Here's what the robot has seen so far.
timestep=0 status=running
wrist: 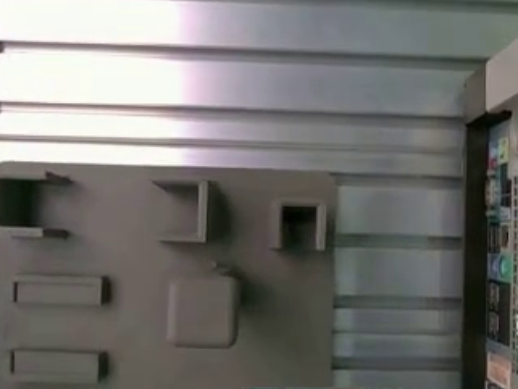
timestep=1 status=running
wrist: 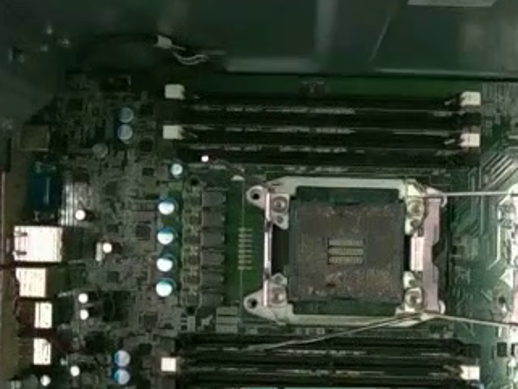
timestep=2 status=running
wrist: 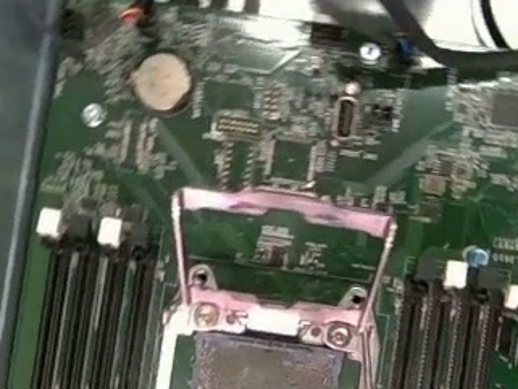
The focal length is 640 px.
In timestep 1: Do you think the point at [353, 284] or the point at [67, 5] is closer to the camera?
Comparing the point at [353, 284] and the point at [67, 5], the smaller distance from the camera belongs to the point at [67, 5].

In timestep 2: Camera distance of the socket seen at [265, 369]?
From where the picture was taken, the socket seen at [265, 369] is about 8.7 inches away.

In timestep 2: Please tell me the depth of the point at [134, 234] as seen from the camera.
The distance between the lens and the point at [134, 234] is 8.3 inches.

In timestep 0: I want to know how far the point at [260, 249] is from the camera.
The distance between the lens and the point at [260, 249] is 16.1 inches.

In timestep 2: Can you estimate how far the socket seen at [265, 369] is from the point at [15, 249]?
The estimated distance from the socket seen at [265, 369] to the point at [15, 249] is 3.8 inches.

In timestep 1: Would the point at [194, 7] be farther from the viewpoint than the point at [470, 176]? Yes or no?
no

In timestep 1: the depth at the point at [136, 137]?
The point at [136, 137] sits 13.3 inches from the camera.

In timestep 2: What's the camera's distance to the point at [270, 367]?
The z-distance from the camera to the point at [270, 367] is 8.7 inches.

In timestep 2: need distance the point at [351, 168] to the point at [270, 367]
A string stretched from the point at [351, 168] to the point at [270, 367] would measure 3.0 inches.

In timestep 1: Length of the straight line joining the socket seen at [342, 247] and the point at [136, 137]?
The socket seen at [342, 247] and the point at [136, 137] are 4.8 inches apart.

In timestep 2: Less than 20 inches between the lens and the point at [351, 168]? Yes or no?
yes

